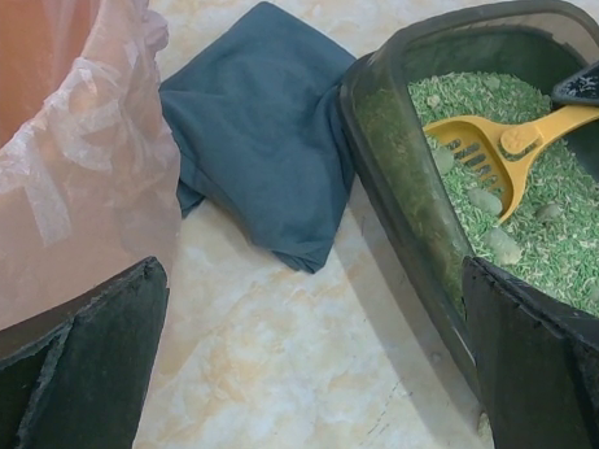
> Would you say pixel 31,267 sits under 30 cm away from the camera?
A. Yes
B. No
A
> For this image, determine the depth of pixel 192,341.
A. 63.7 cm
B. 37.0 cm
B
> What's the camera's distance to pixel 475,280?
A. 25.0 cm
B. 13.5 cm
B
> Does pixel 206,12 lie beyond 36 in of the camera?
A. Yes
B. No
B
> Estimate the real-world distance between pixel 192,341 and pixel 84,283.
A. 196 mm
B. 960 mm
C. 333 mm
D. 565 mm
A
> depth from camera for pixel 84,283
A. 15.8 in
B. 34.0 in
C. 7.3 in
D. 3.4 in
C
